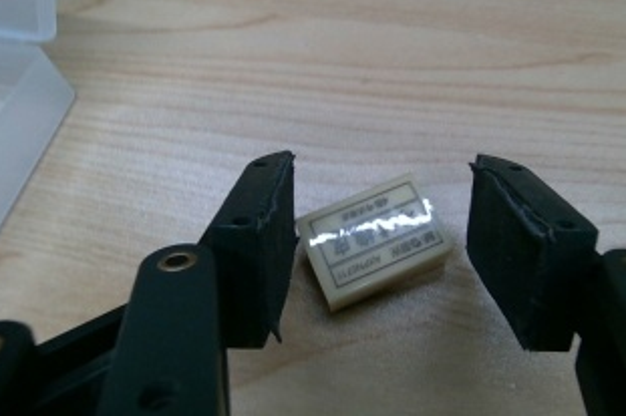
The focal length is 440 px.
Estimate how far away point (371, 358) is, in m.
0.103
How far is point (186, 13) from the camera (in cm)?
15.7
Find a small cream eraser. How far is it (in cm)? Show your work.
Position in the image: (375, 240)
Edge pixels: (312, 266), (434, 214)
Apparent span = √((434 - 312)² + (266 - 214)²) = 133 px
Real span ≈ 3.2 cm
Distance from the camera = focal length × real span / apparent span = 440 × 3.2 / 133 = 10.6 cm
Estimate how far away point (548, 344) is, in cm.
7.6
